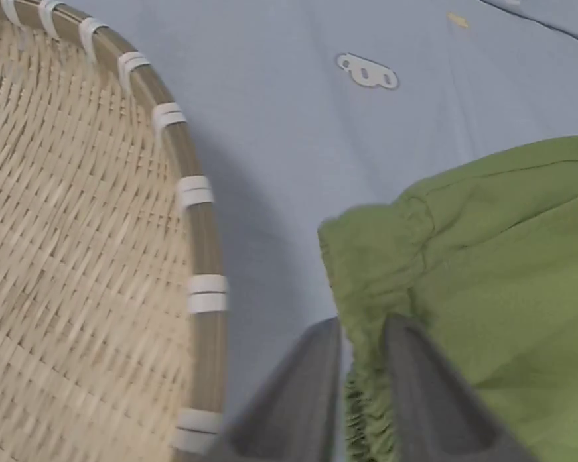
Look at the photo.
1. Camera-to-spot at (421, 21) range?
11.2 inches
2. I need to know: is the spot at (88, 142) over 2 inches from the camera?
Yes
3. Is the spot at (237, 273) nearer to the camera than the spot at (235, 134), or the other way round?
The spot at (237, 273)
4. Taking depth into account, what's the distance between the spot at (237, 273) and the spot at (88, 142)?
3.5 inches
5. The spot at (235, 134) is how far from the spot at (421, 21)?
9.6 inches
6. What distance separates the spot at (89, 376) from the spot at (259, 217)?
4.0 inches
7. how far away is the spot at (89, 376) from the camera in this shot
5.1 inches
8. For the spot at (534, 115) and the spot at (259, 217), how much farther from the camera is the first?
3.4 inches
